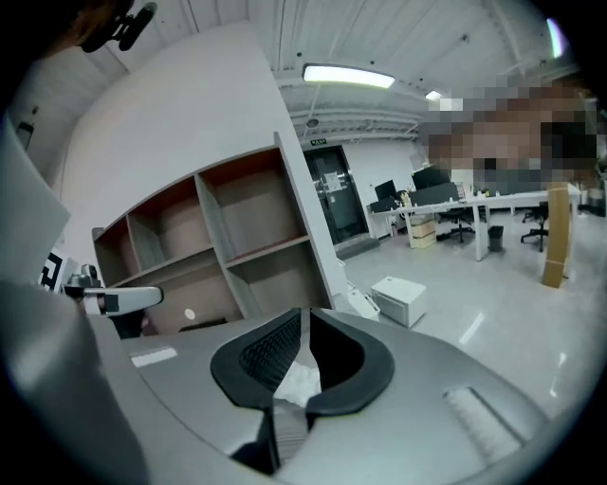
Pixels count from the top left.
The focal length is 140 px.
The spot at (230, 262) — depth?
roughly 355 mm
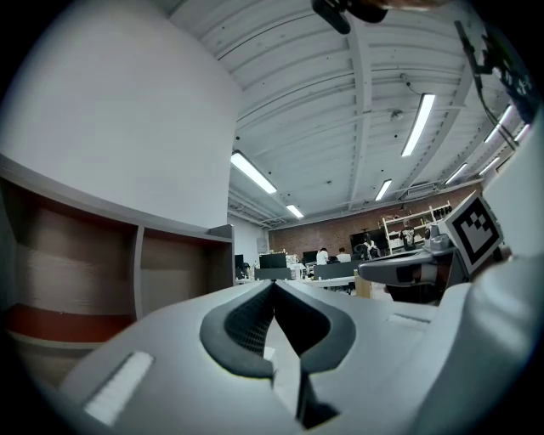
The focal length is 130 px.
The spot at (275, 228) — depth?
roughly 4918 mm
